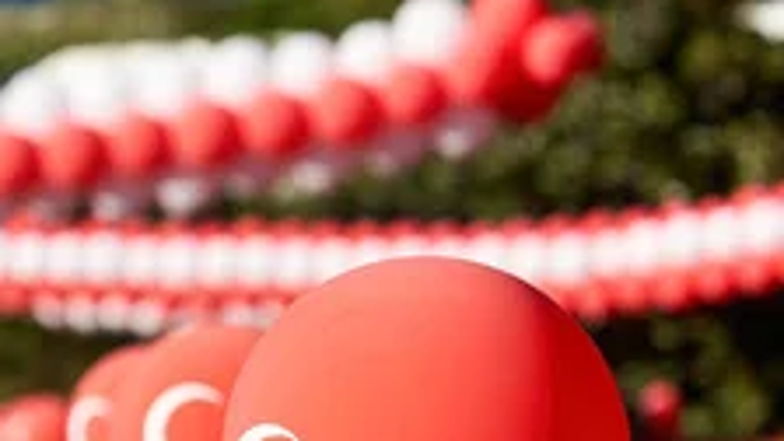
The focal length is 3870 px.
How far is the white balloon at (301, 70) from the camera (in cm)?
1592.2
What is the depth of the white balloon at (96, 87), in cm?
1591.4
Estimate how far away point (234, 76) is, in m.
15.906
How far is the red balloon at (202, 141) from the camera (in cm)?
1570.3
